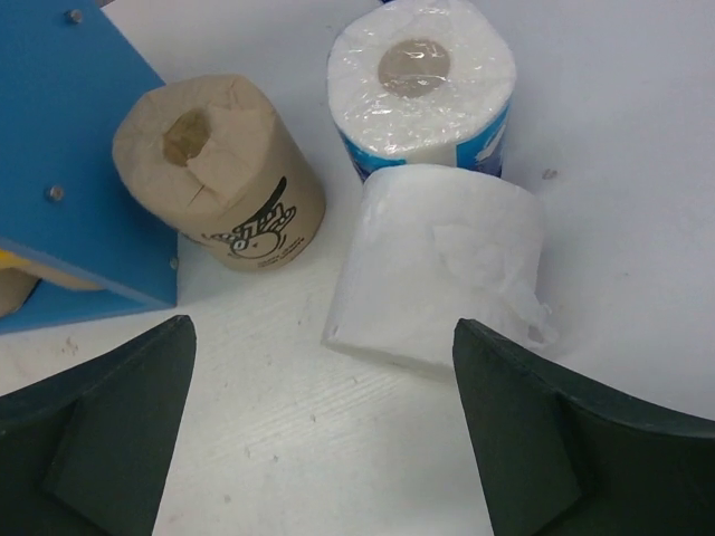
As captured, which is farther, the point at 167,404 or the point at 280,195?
the point at 280,195

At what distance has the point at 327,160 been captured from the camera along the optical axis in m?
0.390

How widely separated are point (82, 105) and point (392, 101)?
0.650 feet

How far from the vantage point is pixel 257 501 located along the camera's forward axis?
0.325 m

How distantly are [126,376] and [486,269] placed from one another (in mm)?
181

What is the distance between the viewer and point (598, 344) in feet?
1.026

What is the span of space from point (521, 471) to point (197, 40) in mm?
479

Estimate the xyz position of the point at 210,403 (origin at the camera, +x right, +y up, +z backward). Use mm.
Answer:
(-108, -100, -351)

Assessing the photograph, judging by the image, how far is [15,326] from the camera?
393mm

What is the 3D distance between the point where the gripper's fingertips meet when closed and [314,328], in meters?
0.206

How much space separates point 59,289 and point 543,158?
39.6 cm

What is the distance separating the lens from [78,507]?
0.077 metres

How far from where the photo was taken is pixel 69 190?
0.277m

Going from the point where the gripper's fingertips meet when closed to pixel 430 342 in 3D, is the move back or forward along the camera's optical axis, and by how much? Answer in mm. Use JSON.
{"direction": "forward", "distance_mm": 77}

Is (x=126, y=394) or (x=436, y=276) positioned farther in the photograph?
(x=436, y=276)

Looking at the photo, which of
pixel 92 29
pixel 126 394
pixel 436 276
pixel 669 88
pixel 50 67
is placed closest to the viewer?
pixel 126 394

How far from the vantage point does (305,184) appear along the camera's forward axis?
1.089 feet

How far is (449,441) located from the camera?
0.313 m

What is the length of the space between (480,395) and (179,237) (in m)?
0.333

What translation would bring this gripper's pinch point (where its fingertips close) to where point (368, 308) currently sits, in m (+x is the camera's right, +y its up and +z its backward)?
(0.016, -0.002, -0.091)

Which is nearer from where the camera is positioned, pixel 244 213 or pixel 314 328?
pixel 244 213

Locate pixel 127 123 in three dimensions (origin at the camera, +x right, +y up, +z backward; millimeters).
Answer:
(-146, 92, -299)

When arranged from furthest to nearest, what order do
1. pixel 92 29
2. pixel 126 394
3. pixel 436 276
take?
pixel 92 29 → pixel 436 276 → pixel 126 394

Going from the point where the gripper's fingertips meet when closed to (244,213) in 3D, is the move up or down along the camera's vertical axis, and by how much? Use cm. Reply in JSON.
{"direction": "up", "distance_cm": 5.0}

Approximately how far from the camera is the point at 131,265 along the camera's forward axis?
32.8 cm

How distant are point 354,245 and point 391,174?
0.139 feet

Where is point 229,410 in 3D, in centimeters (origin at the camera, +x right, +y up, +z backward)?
(-9.3, -10.3, -34.7)
